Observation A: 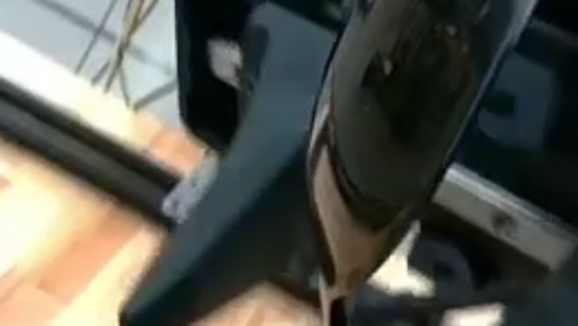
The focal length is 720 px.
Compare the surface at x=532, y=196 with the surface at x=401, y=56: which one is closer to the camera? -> Looks like the surface at x=401, y=56.
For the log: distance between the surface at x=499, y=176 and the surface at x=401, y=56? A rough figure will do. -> My estimate is 8 centimetres.
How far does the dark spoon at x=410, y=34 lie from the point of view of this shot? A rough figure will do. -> I'd estimate 9 centimetres.
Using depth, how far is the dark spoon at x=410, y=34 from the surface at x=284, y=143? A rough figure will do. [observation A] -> The distance is about 6 centimetres.
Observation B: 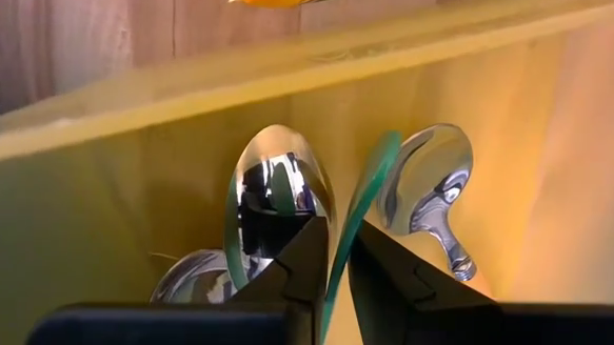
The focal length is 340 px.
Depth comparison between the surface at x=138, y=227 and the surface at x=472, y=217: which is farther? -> The surface at x=472, y=217 is further away.
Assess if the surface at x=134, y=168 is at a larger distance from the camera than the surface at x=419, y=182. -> no
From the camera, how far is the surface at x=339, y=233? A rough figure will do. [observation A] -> Looks like 10 centimetres.
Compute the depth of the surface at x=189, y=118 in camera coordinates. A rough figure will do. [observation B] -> Its depth is about 9 centimetres.
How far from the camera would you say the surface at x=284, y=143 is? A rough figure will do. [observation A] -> Depth: 15 centimetres.
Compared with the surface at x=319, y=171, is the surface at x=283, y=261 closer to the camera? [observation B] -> yes
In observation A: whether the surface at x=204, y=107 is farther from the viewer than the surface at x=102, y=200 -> no
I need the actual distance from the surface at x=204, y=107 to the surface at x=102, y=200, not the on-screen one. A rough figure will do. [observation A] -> Approximately 50 centimetres.
